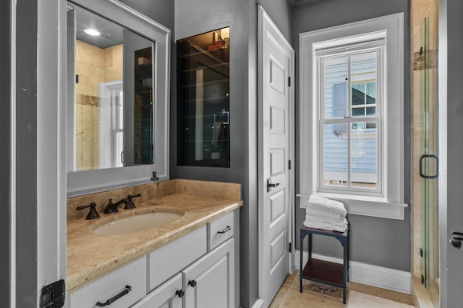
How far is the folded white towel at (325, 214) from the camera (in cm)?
215.4
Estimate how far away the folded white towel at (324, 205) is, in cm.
216.2
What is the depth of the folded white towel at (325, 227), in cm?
212.5
